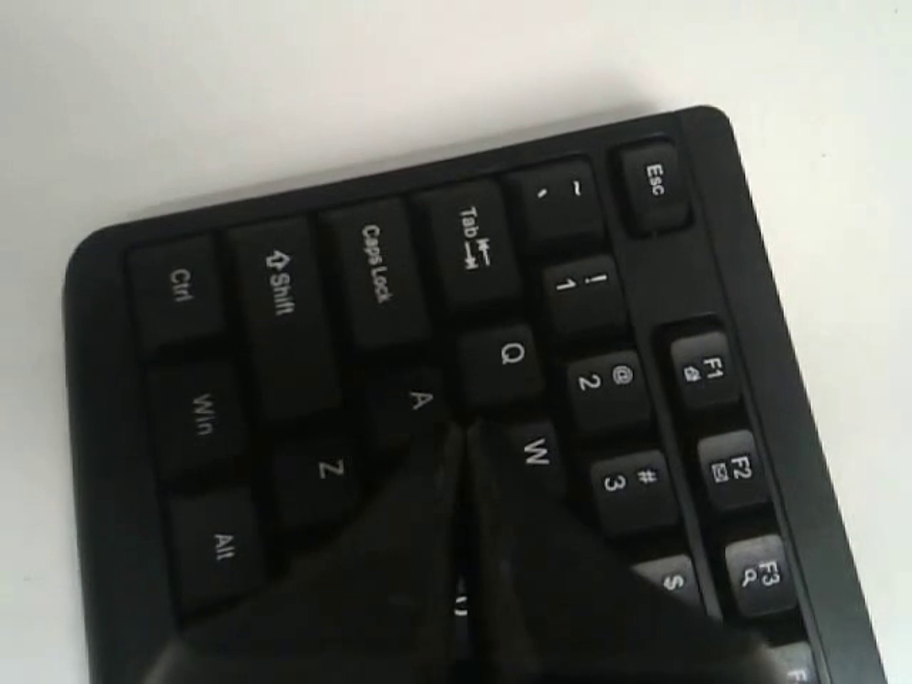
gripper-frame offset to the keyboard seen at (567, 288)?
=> right by 21 mm; up by 31 mm; forward by 28 mm
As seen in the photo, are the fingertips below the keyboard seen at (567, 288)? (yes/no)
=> yes
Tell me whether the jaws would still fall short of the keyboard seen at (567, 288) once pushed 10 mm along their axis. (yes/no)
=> yes
